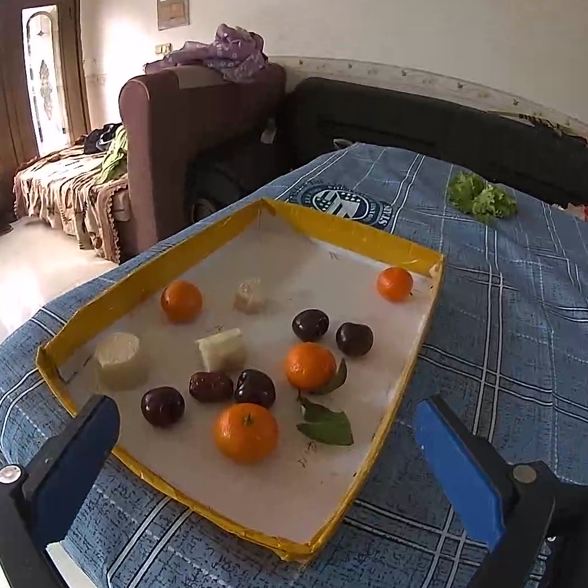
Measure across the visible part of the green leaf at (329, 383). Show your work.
Physical size ~ 2.7 cm
Edges: (318, 394), (346, 367)
Size in the image = sqrt((346 - 318)**2 + (394 - 367)**2) = 39 px
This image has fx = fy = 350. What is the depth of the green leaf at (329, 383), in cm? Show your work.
Distance = focal length * physical size / size in the image = 350 * 2.7 / 39 = 24.2 cm
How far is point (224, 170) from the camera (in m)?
1.34
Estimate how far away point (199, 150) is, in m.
1.42
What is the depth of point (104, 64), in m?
2.35
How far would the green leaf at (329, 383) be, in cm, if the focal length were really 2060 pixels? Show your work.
Distance = focal length * physical size / size in the image = 2060 * 2.7 / 39 = 142.6 cm
